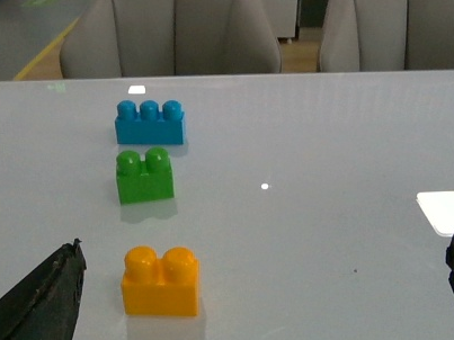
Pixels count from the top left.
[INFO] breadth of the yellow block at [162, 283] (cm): 6.3
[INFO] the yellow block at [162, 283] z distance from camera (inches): 14.5
